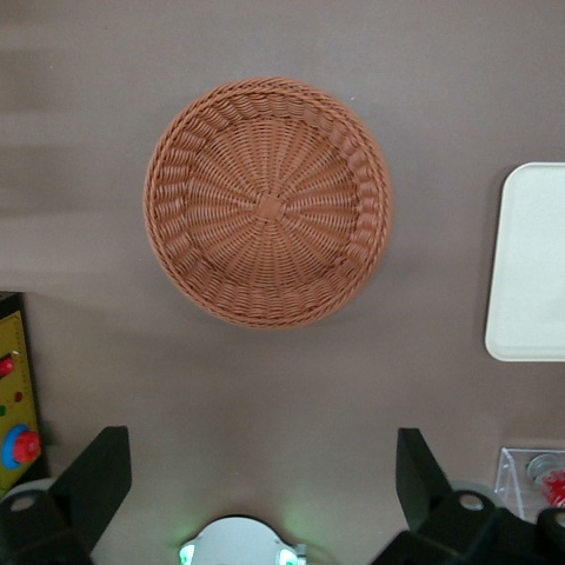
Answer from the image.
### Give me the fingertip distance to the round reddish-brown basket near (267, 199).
Approximately 43.8 centimetres

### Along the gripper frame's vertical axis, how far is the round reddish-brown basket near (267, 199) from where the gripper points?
Up 9.4 centimetres

